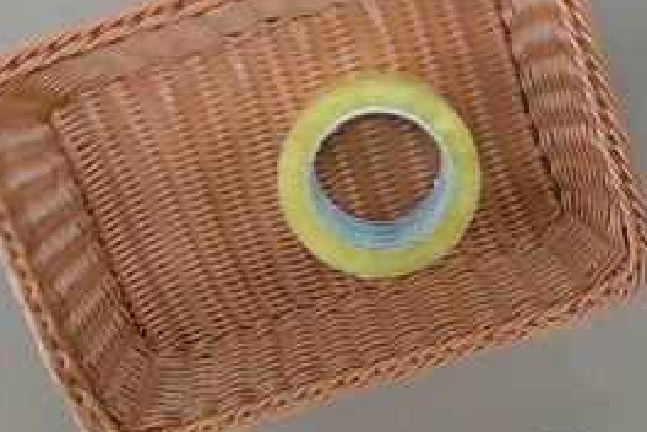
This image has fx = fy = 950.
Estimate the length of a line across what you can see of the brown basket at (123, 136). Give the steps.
Real size: about 33.4 cm
Opposite edges: (13, 281), (607, 76)
Size in pixels = sqrt((607 - 13)^2 + (281 - 76)^2) = 628 px
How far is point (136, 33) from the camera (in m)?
0.493
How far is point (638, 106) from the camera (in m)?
0.565
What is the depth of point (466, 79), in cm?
55.8
